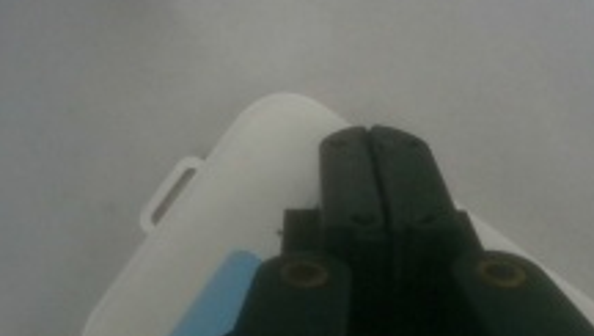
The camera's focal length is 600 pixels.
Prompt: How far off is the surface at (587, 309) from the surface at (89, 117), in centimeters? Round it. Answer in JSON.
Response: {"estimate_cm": 11}

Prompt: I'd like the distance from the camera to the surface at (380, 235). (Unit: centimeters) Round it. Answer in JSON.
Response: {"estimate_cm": 8}

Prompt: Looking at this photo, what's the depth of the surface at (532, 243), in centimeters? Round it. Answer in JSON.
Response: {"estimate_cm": 14}

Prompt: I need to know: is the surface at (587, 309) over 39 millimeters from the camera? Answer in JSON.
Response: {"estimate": true}

